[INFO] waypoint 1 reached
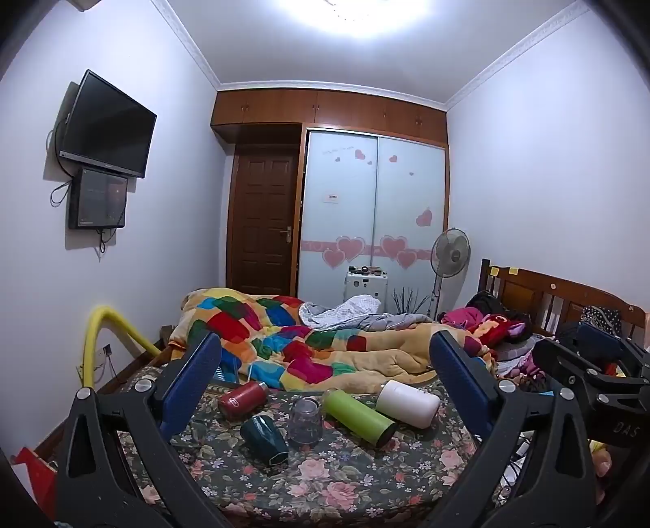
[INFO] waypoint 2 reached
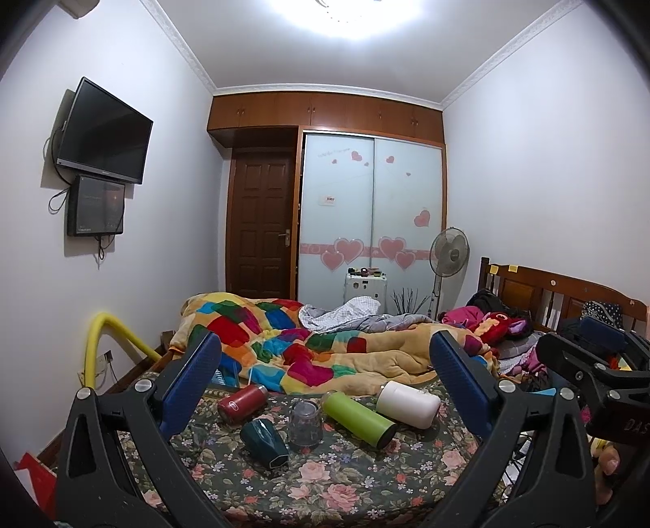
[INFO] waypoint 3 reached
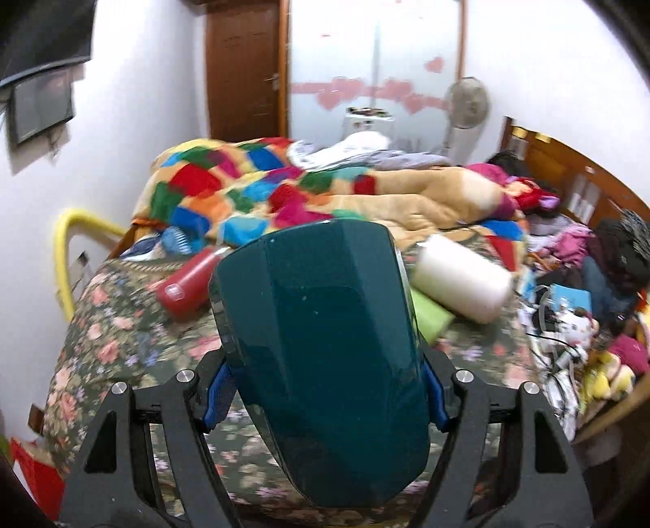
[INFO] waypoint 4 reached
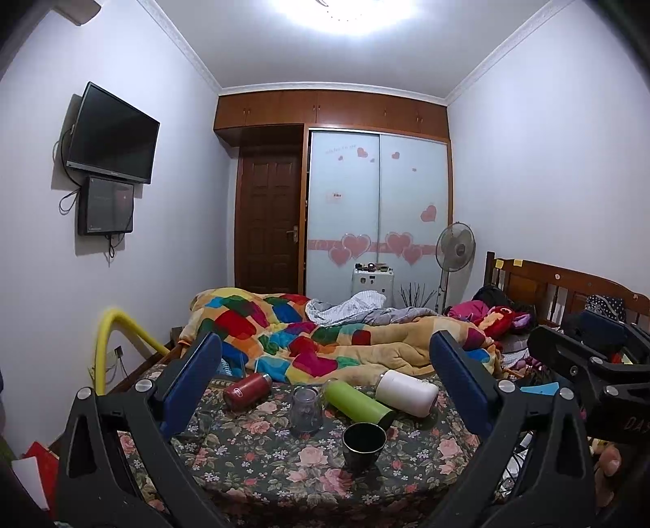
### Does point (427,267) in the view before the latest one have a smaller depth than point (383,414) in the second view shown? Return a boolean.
true

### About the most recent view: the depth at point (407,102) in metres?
2.20

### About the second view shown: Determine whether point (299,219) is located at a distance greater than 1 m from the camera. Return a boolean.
true

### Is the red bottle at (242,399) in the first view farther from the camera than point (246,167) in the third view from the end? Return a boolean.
false

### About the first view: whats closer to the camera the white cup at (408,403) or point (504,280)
white cup at (408,403)

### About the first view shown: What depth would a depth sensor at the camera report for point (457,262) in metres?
1.90

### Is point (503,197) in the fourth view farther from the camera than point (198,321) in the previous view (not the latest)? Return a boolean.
true

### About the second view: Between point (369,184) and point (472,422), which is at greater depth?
point (369,184)

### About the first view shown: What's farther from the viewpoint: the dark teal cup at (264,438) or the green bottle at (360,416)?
green bottle

